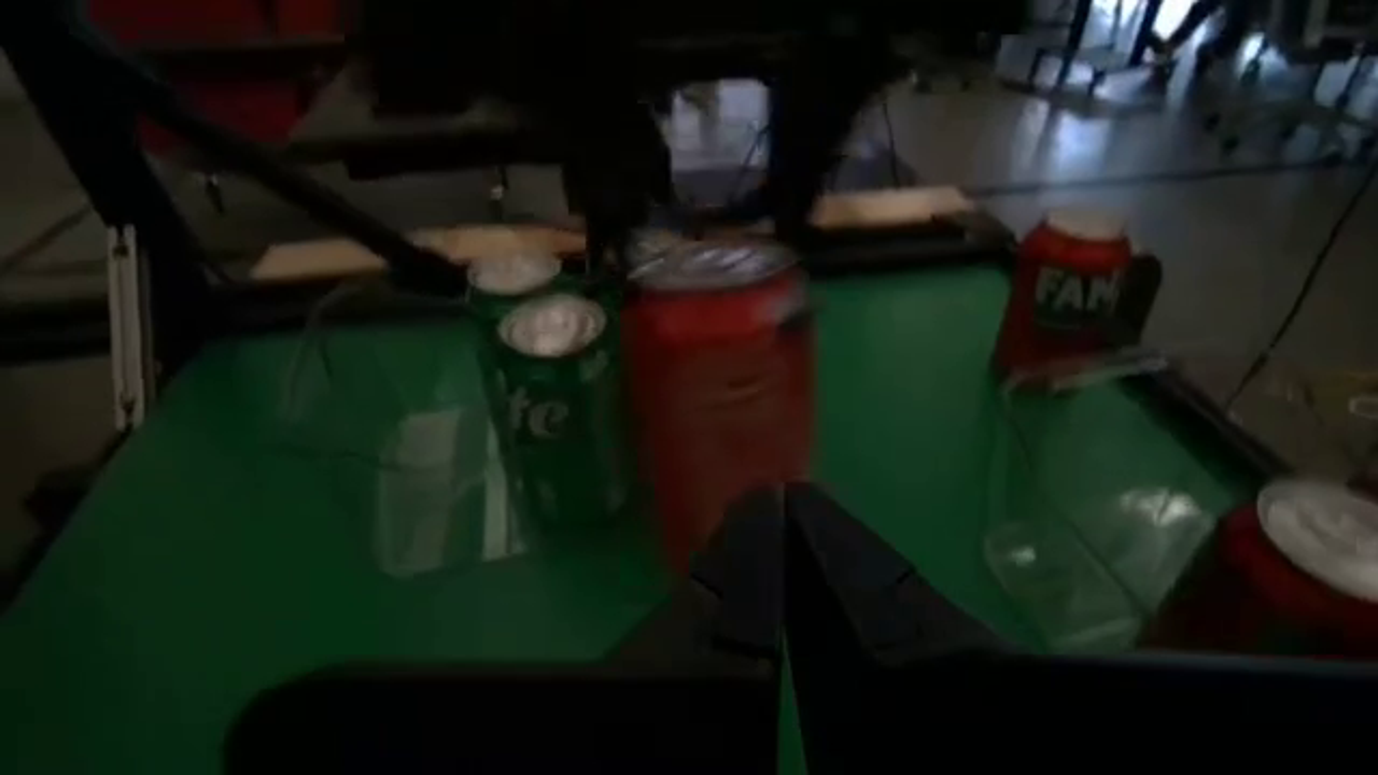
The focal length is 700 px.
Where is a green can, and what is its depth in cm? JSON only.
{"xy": [563, 412], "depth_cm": 35.3}
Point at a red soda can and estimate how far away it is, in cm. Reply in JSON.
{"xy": [1275, 593], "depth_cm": 23.8}
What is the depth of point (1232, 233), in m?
2.606
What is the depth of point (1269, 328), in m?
2.108
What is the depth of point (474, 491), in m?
0.445
